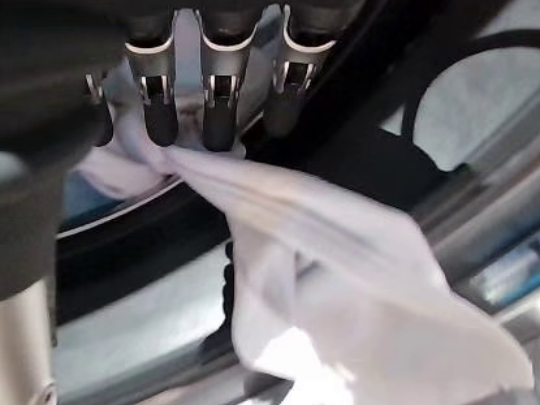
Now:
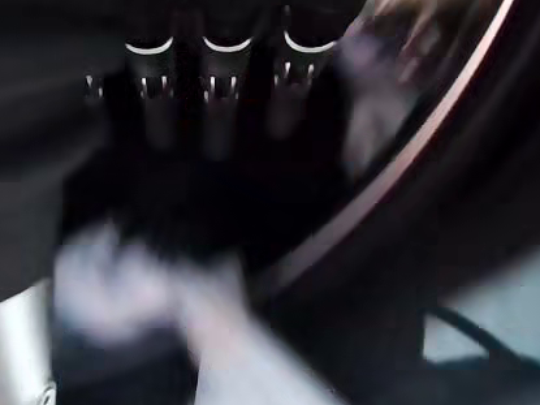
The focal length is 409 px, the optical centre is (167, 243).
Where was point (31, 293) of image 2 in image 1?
on the gripper
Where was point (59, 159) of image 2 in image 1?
on the gripper
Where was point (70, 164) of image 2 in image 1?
on the gripper
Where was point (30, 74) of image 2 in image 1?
on the gripper
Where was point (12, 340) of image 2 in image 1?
on the gripper
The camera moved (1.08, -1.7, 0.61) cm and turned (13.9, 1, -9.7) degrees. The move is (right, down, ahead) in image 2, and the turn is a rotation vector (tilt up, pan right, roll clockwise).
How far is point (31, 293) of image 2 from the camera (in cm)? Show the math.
Same point in image 1: it moves with the camera, so can't triangulate
Estimated depth ≈ 7.6 cm
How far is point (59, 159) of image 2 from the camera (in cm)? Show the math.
Same point in image 1: it moves with the camera, so can't triangulate
Estimated depth ≈ 6.5 cm
